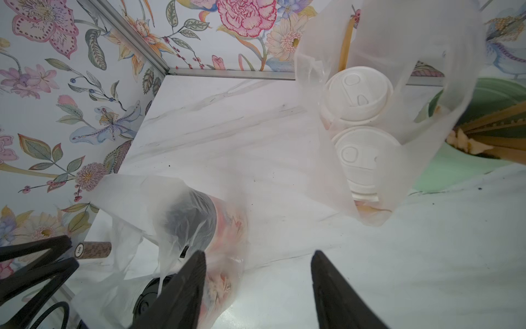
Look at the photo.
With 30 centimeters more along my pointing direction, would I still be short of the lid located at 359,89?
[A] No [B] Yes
A
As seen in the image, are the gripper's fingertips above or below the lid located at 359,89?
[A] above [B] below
B
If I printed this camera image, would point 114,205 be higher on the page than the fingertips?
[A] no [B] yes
B
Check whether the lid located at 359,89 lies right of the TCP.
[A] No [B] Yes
B
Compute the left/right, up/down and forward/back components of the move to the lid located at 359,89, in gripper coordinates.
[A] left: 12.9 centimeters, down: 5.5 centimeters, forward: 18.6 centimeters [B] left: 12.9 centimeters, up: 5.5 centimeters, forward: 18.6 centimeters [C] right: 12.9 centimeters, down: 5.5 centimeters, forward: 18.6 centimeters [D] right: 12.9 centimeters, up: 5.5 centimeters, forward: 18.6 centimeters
D
